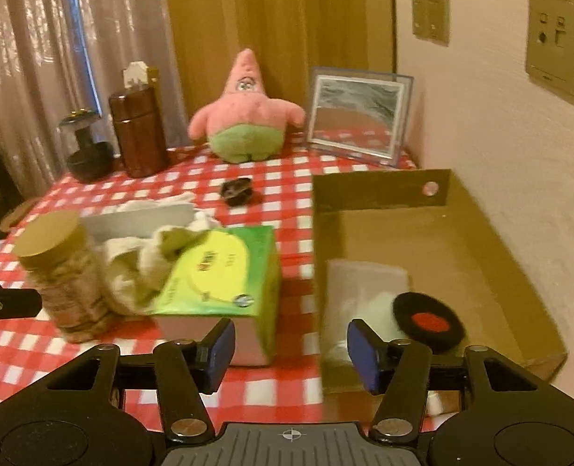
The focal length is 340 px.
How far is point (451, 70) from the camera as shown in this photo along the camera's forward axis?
43.6cm

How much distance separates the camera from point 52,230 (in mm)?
332

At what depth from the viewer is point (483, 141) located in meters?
0.37

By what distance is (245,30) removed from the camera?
0.69m

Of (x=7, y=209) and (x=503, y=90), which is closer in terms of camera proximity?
(x=503, y=90)

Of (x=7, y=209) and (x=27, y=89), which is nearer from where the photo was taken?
(x=27, y=89)

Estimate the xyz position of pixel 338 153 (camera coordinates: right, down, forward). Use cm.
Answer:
(10.3, -16.1, 69.2)

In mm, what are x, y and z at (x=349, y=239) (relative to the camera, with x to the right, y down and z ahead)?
(84, 9, 470)

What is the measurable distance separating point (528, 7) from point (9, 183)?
2.76 m

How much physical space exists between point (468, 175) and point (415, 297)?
20.9cm

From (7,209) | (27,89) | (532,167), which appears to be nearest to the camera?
(532,167)

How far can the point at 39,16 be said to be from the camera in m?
1.25

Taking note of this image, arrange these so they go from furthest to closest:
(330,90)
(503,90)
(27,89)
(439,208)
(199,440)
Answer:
(27,89)
(330,90)
(439,208)
(503,90)
(199,440)

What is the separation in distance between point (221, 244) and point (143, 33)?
5.058 ft

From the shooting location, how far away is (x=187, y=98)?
30.86 inches

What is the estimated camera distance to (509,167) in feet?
1.04

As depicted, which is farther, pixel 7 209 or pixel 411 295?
pixel 7 209

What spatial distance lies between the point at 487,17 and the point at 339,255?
352 mm

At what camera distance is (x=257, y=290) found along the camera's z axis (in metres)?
0.30

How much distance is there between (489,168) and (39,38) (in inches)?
83.02

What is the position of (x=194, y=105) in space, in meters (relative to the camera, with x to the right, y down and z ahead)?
(-0.224, -0.310, 0.794)

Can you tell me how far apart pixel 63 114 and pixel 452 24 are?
195.9 cm

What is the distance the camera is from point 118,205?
2.102 ft
